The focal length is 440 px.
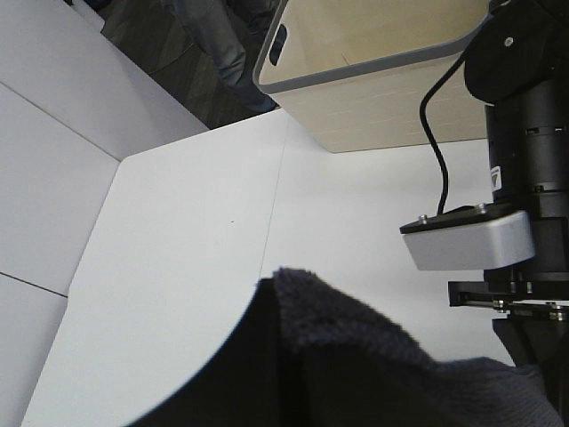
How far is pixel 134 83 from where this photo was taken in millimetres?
1415

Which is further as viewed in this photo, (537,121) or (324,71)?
(324,71)

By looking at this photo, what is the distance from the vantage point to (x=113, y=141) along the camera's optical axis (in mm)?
1265

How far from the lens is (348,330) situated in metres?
0.090

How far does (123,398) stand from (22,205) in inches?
19.83

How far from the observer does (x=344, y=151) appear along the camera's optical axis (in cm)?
79.9

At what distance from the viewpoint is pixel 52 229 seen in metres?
1.071

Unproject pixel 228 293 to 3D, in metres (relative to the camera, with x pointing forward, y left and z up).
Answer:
(0.800, 0.098, -0.180)

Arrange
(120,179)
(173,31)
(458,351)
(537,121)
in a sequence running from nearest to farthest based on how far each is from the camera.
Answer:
(537,121)
(458,351)
(120,179)
(173,31)

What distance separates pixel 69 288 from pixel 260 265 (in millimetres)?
578

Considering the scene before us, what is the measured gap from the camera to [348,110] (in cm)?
67.8

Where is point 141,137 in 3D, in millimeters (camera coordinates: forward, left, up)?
(1367, 438, 176)

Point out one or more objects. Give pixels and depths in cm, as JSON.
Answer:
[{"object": "pale wooden box", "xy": [374, 62], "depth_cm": 57.5}]

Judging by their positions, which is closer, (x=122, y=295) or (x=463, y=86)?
(x=463, y=86)

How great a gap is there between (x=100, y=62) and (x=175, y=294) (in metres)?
0.795

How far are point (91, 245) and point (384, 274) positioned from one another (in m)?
0.828

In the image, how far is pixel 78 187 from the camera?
114.4 cm

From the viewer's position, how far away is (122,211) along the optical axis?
1.151 m
